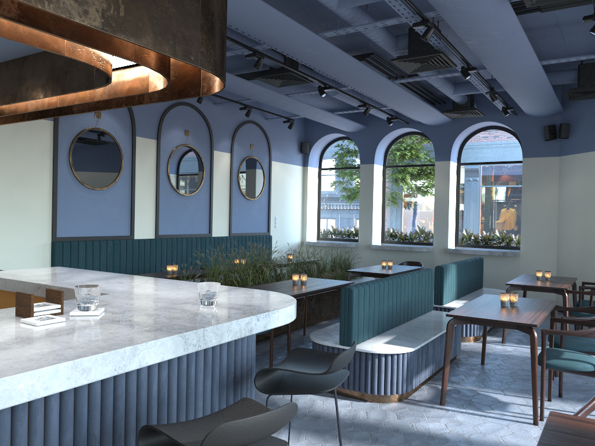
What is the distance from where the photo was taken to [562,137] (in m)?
8.68

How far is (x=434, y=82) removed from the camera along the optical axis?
25.1 feet

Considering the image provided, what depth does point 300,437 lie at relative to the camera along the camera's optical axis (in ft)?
11.7

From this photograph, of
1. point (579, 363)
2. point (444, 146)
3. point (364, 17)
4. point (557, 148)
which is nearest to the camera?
point (579, 363)

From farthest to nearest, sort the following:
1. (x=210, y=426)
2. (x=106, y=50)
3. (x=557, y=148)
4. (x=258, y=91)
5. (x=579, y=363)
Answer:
(x=557, y=148) → (x=258, y=91) → (x=579, y=363) → (x=106, y=50) → (x=210, y=426)

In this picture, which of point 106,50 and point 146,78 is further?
point 146,78

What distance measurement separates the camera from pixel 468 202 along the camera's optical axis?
10.3m

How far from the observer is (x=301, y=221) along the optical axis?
11.7 metres

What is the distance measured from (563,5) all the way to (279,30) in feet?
9.90

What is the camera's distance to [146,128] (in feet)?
25.7

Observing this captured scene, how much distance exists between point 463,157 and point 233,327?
9114 millimetres

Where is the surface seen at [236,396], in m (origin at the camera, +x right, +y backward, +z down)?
(-0.30, -2.50, 0.84)

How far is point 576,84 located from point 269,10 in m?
6.22

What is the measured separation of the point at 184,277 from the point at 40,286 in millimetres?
2863

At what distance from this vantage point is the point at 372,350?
4.22 metres

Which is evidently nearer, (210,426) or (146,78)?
(210,426)

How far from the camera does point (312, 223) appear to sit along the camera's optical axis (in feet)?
39.0

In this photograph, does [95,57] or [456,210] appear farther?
[456,210]

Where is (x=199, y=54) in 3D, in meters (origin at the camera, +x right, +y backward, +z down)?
(-0.45, -2.34, -0.77)

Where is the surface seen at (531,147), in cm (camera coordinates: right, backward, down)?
(417, -918, -135)

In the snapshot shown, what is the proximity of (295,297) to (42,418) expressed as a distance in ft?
12.7

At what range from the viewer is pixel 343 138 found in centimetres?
1171

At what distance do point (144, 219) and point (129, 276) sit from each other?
14.7 ft
